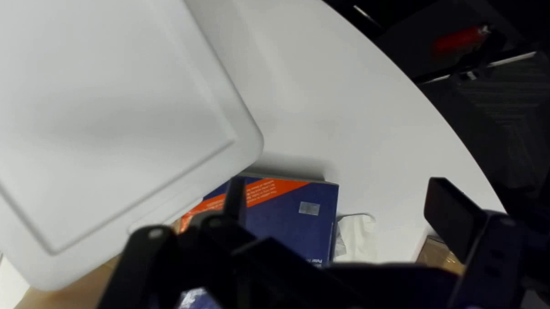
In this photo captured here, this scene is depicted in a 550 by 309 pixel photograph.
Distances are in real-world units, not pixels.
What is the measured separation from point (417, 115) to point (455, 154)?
0.094m

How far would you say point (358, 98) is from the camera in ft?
1.523

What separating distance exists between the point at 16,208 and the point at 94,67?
0.369 ft

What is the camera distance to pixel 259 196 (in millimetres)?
375

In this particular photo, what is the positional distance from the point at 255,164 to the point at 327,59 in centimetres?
17.1

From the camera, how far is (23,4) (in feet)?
0.749

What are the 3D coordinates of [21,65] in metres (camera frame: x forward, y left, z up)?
(0.229, 0.175, 0.062)

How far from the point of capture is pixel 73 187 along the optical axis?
242mm

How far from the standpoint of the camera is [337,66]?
1.483 ft

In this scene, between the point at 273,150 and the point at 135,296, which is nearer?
the point at 135,296

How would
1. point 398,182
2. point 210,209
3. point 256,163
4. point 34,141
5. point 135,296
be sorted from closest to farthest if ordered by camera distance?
point 135,296 < point 34,141 < point 210,209 < point 256,163 < point 398,182

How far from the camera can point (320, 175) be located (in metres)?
0.452

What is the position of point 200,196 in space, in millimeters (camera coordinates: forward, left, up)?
(273, 61, -34)

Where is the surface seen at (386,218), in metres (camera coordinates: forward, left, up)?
(0.487, -0.163, -0.094)

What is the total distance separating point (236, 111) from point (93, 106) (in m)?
0.107

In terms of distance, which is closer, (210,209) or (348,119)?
(210,209)

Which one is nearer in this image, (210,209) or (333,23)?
(210,209)

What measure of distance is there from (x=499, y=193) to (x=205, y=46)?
185.4cm

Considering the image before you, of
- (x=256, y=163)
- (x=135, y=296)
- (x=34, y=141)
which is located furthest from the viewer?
(x=256, y=163)

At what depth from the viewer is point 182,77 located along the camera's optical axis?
10.49 inches

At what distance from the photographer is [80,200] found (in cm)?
24.4

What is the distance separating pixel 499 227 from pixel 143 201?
0.230 metres

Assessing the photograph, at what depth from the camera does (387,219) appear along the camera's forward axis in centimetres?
48.8
